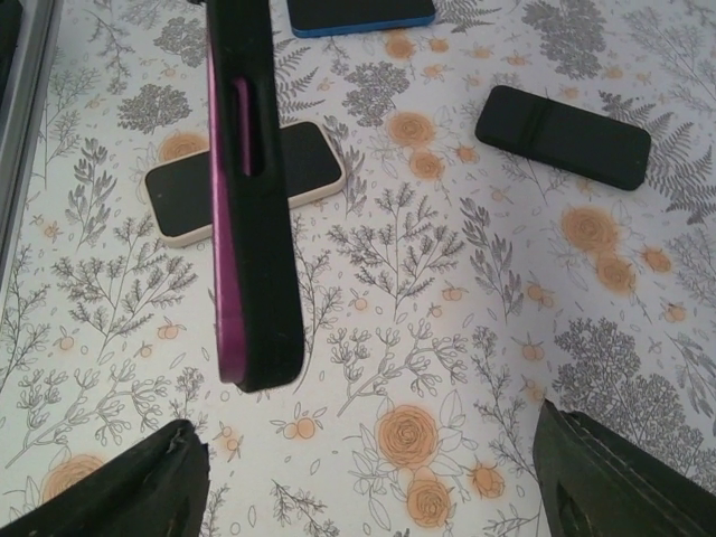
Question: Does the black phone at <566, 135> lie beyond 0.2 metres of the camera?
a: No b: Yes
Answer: b: Yes

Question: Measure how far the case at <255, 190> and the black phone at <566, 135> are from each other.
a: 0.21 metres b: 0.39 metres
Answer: b: 0.39 metres

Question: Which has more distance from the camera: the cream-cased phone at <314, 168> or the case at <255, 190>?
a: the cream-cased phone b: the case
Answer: a: the cream-cased phone

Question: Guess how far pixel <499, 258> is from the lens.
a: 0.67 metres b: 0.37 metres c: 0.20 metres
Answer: b: 0.37 metres

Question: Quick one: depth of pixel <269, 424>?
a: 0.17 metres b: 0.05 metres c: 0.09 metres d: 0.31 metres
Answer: d: 0.31 metres

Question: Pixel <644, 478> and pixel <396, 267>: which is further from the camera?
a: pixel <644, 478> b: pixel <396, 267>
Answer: b: pixel <396, 267>

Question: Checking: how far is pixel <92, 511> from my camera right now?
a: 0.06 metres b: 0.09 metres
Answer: a: 0.06 metres

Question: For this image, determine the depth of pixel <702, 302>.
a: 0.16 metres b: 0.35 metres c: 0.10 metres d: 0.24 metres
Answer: b: 0.35 metres

